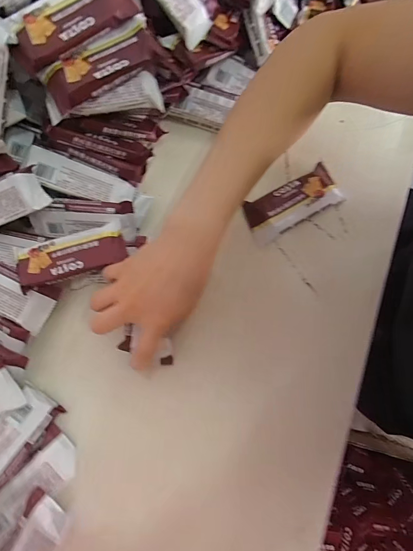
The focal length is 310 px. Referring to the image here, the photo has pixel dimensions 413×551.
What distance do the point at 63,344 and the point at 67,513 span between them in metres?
0.157

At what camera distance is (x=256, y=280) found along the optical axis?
0.360 metres

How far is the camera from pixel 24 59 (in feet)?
0.888

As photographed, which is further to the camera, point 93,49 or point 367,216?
point 367,216

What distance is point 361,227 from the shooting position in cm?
36.8

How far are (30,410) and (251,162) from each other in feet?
1.059

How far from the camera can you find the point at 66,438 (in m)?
0.313

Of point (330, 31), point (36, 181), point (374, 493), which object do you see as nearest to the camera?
point (330, 31)

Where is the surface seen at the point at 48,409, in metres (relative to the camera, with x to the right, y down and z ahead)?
(-0.159, 0.135, 0.314)

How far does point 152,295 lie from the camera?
0.901ft

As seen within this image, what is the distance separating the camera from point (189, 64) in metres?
0.337

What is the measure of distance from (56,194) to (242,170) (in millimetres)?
201

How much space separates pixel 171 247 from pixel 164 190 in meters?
0.136

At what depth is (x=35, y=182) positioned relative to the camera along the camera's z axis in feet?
1.047

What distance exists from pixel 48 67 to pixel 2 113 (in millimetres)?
62

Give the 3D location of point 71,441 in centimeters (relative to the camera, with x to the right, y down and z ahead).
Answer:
(-13.6, 16.7, 31.3)

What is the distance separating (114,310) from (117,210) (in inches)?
4.49

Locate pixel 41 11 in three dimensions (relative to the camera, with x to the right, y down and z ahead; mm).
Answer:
(-141, -227, 267)

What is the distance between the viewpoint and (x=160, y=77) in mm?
337

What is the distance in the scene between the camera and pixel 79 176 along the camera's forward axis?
33.8 centimetres

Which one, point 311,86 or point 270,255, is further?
point 270,255

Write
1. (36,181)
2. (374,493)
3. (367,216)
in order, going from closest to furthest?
1. (36,181)
2. (367,216)
3. (374,493)

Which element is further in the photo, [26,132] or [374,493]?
[374,493]
